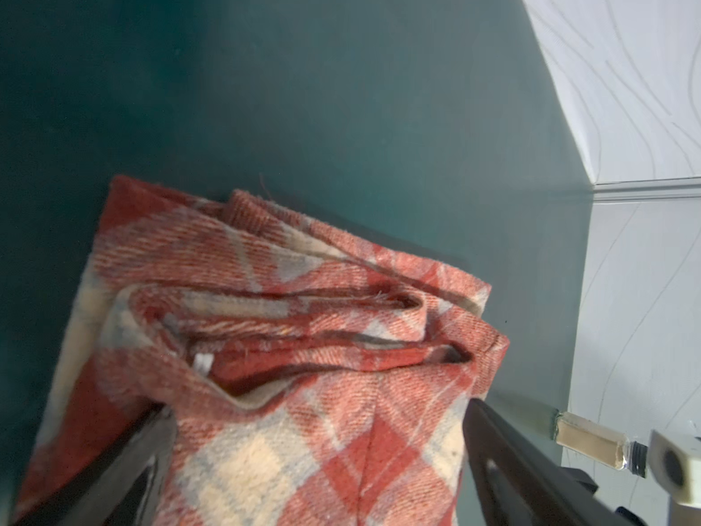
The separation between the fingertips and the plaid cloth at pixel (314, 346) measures 1.4 inches.
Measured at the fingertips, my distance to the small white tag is 1.6 inches.
